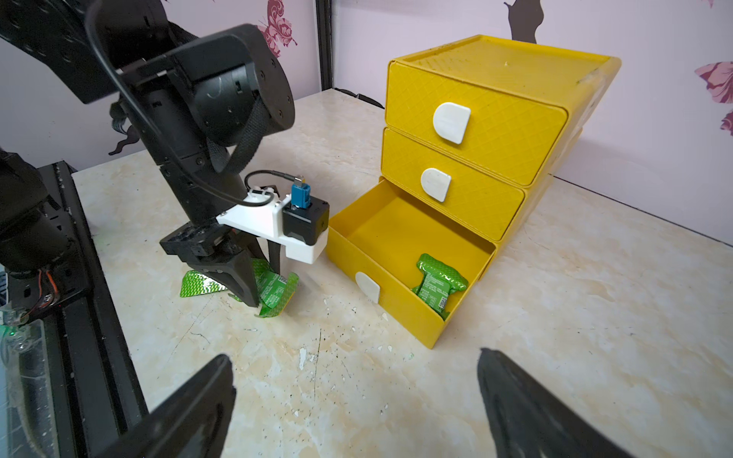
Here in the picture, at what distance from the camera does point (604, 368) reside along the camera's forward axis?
0.284 m

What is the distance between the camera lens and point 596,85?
0.803 ft

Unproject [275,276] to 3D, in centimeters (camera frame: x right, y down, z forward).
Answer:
(-9.5, 6.1, 29.7)

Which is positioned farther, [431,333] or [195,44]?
[431,333]

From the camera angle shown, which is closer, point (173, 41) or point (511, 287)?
point (173, 41)

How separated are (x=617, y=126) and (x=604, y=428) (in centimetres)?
48.9

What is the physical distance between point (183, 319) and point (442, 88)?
389 mm

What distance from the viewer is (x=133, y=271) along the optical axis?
361 millimetres

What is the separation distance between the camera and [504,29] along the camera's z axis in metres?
0.538

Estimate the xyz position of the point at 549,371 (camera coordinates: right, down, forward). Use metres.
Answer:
(0.211, 0.155, 0.281)

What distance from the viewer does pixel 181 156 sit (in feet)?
0.675

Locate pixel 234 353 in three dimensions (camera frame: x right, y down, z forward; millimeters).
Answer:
(-139, 140, 288)

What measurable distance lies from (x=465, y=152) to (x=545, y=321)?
0.740 ft

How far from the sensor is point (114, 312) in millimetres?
323

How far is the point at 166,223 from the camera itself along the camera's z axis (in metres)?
0.428

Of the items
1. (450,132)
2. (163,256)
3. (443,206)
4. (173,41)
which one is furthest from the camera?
(163,256)

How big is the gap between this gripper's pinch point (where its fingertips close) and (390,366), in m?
0.215

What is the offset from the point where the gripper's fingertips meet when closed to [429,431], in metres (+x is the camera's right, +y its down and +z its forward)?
(0.068, 0.136, 0.148)

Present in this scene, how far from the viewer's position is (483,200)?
28.6 centimetres

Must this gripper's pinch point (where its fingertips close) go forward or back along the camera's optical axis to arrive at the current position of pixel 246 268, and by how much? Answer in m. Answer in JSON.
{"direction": "forward", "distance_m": 0.156}

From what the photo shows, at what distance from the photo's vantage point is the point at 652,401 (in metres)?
0.264

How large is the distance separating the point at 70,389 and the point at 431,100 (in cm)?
46.9

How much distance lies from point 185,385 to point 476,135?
0.922 ft

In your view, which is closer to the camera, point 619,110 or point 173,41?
point 173,41

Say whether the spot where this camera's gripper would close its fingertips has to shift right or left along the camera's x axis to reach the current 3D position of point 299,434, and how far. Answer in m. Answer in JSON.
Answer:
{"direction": "left", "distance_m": 0.055}

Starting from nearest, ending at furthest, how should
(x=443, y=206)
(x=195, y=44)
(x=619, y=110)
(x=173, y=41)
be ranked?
(x=195, y=44) → (x=173, y=41) → (x=443, y=206) → (x=619, y=110)

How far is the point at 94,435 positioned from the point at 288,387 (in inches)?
6.82
